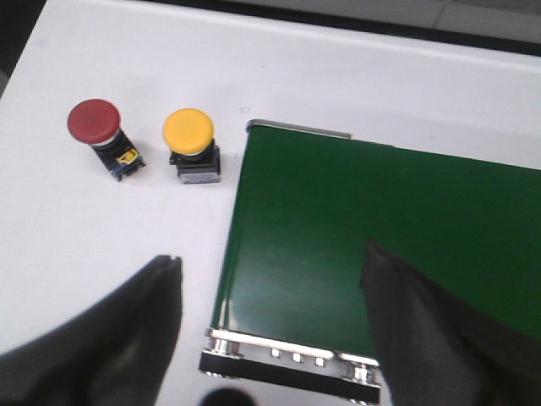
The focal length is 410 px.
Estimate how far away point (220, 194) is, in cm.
37.0
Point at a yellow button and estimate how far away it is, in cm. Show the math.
Location: (188, 128)
Opposite edges: (163, 131), (213, 131)
Size in pixels = 213 − 163 = 50 px
Physical size ≈ 3.7 cm
Distance = focal length × physical size / size in pixels = 410 × 3.7 / 50 = 30.3 cm
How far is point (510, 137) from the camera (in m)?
0.399
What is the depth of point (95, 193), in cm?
36.9
